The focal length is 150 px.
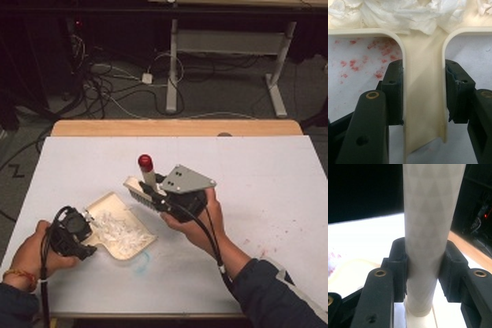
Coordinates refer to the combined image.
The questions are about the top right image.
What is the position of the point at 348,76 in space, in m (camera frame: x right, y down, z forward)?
(-0.046, -0.004, 0.111)

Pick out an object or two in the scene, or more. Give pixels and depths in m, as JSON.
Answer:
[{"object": "scraps", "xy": [400, 13], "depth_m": 0.087}]

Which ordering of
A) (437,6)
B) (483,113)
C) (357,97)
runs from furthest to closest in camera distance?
(357,97)
(437,6)
(483,113)

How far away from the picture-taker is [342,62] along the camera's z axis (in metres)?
0.111

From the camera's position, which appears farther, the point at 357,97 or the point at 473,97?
the point at 357,97

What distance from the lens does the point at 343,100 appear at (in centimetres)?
11.3

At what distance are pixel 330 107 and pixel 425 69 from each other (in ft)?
0.256

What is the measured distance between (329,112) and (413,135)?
67 millimetres

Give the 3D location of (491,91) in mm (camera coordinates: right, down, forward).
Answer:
(41, 5, 72)

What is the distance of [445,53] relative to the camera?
105 millimetres

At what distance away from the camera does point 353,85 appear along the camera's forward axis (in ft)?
0.367

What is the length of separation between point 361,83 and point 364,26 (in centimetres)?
4.1

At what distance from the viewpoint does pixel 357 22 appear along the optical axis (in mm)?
93

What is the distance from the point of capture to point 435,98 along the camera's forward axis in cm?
9.7

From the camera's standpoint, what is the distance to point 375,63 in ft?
0.360

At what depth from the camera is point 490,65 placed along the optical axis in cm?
10.6

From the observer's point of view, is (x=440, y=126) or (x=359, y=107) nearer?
(x=359, y=107)

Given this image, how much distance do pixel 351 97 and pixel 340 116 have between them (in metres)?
0.017
